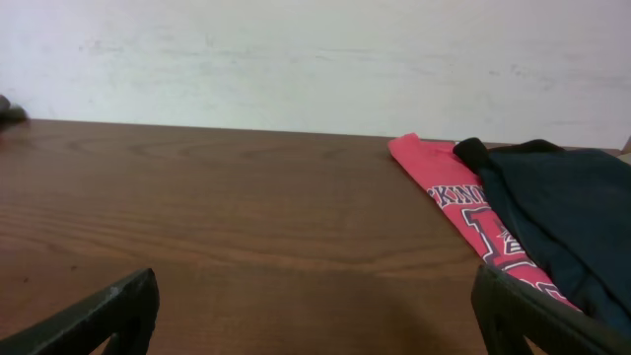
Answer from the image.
Question: Does the navy garment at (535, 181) lie closer than 20 centimetres to the tips of the claw? Yes or no?
Answer: No.

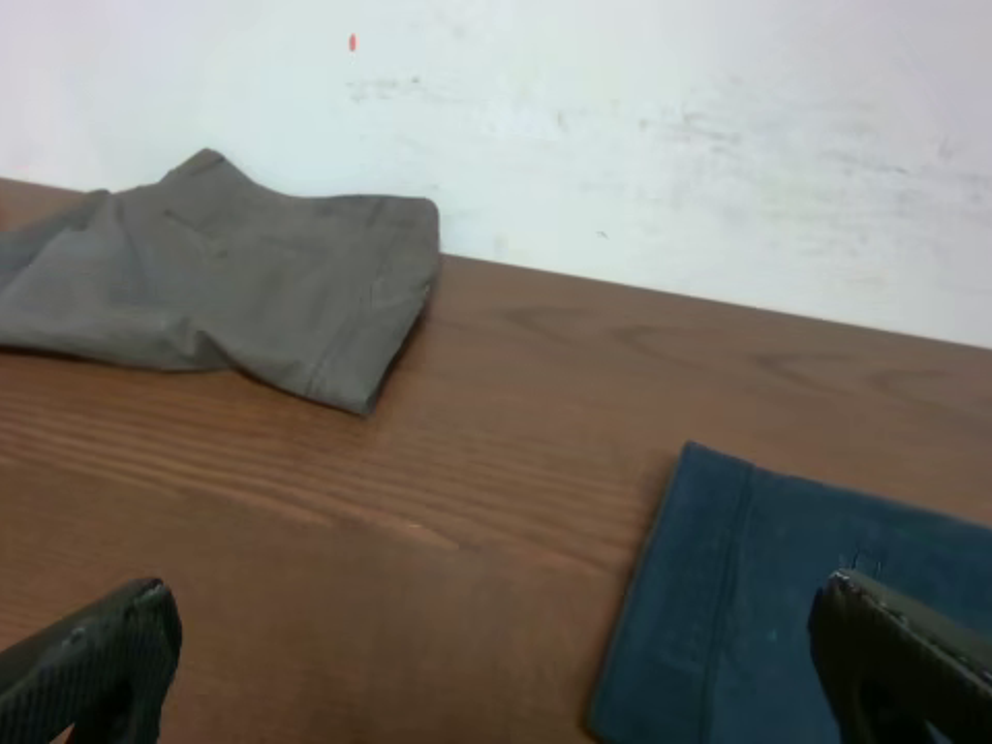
Question: Does the pale grey cloth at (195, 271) lie closer than 80 centimetres to the tips of the claw? Yes or no?
Answer: Yes.

